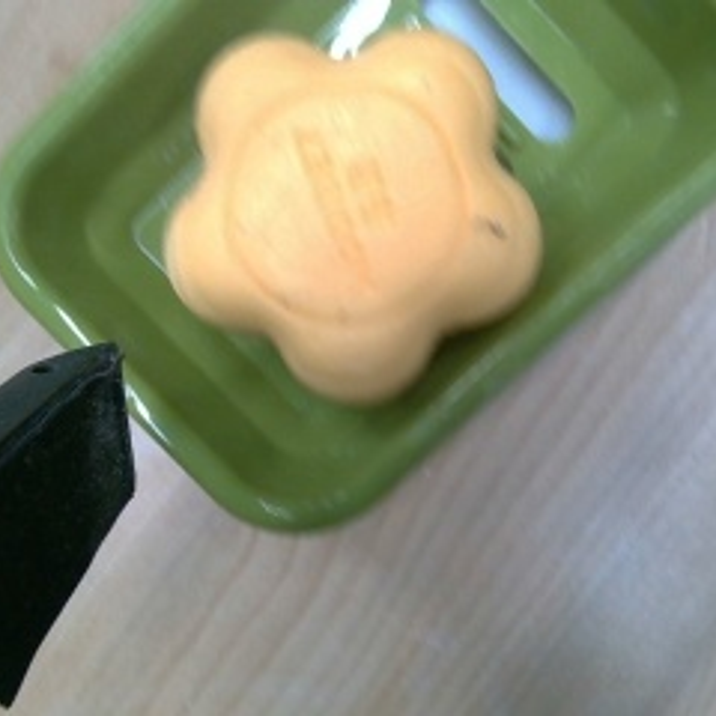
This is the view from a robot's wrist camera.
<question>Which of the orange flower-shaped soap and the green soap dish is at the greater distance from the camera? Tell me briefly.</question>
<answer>I think the green soap dish.</answer>
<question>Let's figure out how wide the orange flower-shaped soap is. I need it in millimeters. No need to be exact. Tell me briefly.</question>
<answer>60 mm wide.</answer>
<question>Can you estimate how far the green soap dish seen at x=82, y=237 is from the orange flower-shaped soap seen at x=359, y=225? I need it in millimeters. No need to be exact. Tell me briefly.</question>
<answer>Straight line: 63 mm.</answer>
